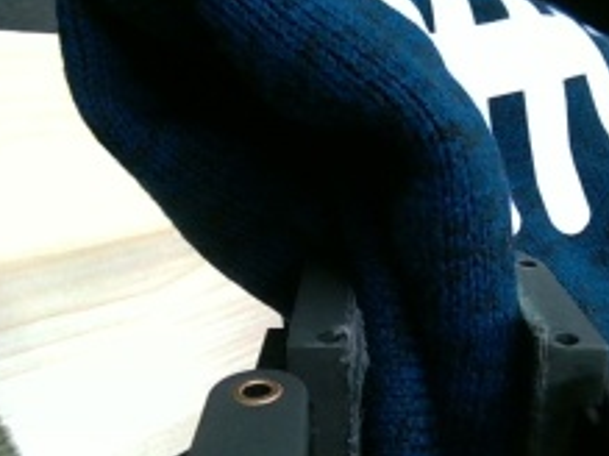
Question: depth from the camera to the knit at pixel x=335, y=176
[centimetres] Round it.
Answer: about 10 cm

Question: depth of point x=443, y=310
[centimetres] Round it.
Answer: about 8 cm

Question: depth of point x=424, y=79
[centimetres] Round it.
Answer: about 8 cm

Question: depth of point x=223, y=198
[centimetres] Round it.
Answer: about 10 cm

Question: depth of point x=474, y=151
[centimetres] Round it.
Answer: about 8 cm

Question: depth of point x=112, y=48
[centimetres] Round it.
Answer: about 9 cm

